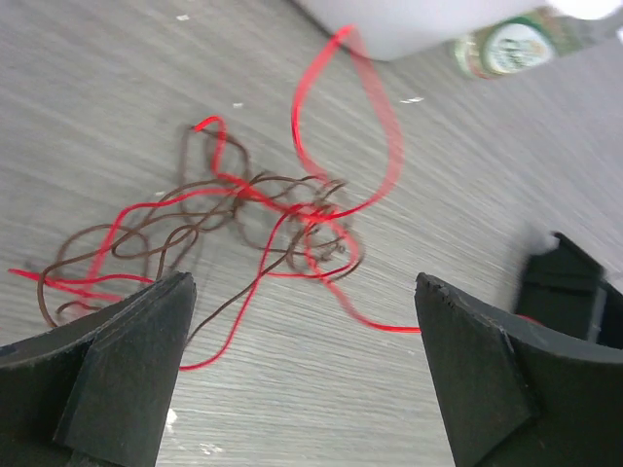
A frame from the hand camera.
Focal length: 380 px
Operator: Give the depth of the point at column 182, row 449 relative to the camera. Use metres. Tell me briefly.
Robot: Measured from the camera, the point at column 182, row 449 is 0.219 m away.
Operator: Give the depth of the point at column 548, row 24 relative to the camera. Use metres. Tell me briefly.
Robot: Measured from the camera, the point at column 548, row 24 is 0.283 m away.
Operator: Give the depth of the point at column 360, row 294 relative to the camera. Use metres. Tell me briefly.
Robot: Measured from the camera, the point at column 360, row 294 is 0.291 m away.
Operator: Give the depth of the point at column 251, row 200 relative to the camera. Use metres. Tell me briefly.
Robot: Measured from the camera, the point at column 251, row 200 is 0.242 m away.
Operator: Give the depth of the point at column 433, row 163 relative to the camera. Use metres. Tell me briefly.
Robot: Measured from the camera, the point at column 433, row 163 is 0.336 m away.
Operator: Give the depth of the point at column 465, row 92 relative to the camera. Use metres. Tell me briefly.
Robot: Measured from the camera, the point at column 465, row 92 is 0.361 m away.
